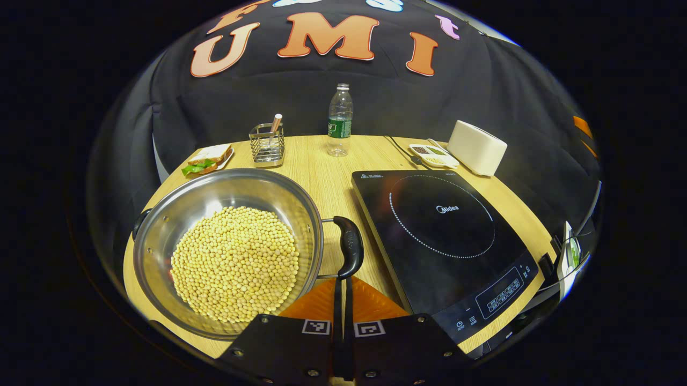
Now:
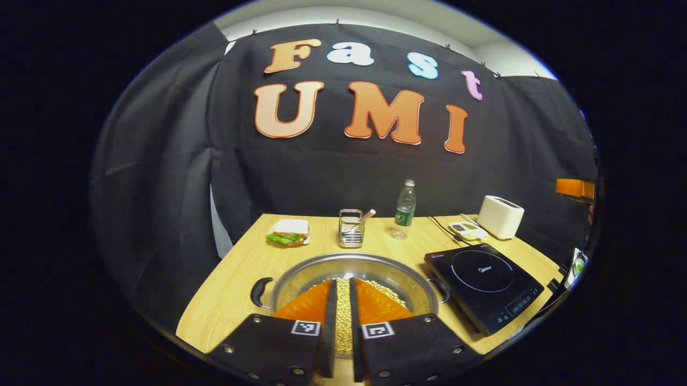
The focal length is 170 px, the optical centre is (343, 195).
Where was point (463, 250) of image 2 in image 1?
[417, 173]
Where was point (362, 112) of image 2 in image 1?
[299, 35]
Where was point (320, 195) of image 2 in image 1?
[256, 121]
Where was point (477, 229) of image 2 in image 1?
[446, 156]
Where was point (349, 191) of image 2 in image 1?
[287, 113]
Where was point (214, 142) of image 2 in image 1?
[155, 99]
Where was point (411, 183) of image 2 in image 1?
[344, 87]
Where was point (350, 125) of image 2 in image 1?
[284, 47]
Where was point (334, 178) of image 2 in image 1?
[269, 100]
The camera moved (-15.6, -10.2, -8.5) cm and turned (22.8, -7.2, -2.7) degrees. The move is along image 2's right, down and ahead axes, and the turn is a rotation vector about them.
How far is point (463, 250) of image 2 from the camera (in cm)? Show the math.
Same point in image 1: (417, 173)
Lens distortion: too large to triangulate
Depth ≈ 38.0 cm
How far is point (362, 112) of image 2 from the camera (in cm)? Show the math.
Same point in image 1: (299, 35)
Lens distortion: too large to triangulate
Depth ≈ 64.0 cm
